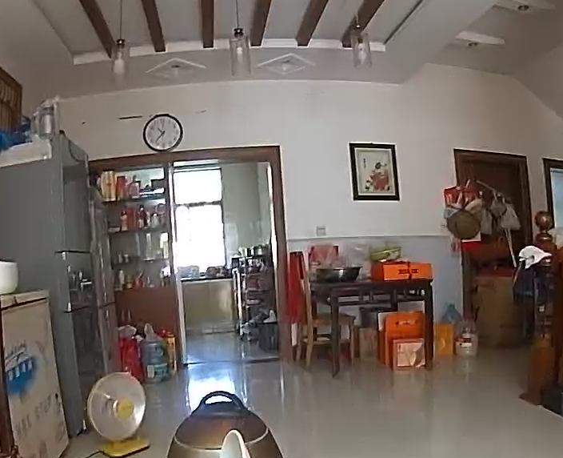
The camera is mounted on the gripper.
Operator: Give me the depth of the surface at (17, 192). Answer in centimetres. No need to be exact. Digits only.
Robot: 251
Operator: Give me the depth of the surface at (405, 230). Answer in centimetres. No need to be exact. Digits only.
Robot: 461
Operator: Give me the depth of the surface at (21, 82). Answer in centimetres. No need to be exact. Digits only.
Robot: 351
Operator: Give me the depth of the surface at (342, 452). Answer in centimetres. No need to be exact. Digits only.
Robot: 216
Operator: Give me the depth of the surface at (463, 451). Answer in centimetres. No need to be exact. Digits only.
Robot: 206
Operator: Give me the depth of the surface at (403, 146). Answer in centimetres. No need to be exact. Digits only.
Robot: 467
